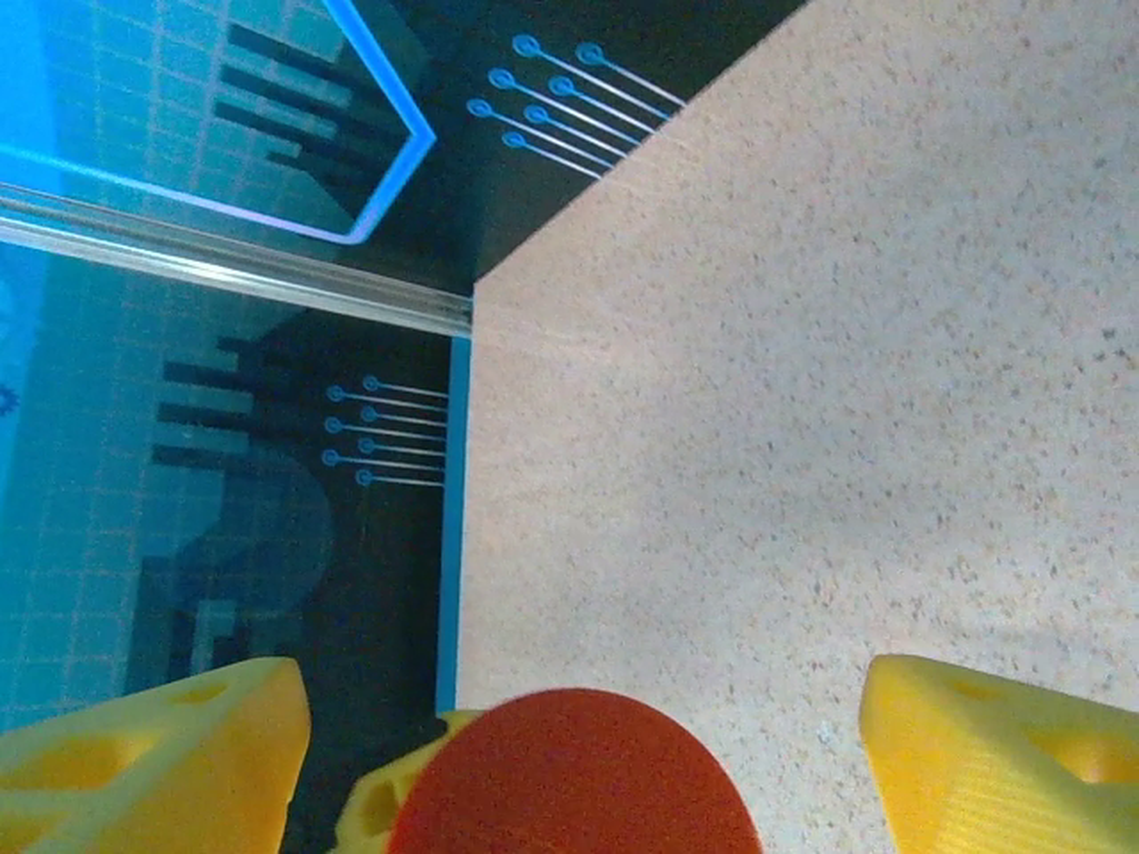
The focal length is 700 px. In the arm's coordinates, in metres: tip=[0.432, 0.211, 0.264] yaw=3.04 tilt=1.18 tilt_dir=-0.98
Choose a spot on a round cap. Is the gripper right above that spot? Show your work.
Round cap: at (573, 783)
Where the gripper would land: (644, 691)
Gap right in the image ≈ -0.005 m
Gap up in the image ≈ -0.013 m
Image right, in the arm's axes = (cos(yaw), sin(yaw)) = (cos(3.04), sin(3.04)) = (-0.995, 0.101)
Image up, in the arm's axes = (-sin(yaw), cos(yaw)) = (-0.101, -0.995)
Move = gap right × image right + gap up × image up = -0.005 × (-0.995, 0.101) + (-0.013) × (-0.101, -0.995) = (0.006, 0.012) m
Target = tip + move = (0.432, 0.211) + (0.006, 0.012) = (0.438, 0.223) m
Length of the move = √(0.006² + 0.012²) = 0.013 m
Lined up (within 0.02 m)? 0.013 < 0.02, so yes
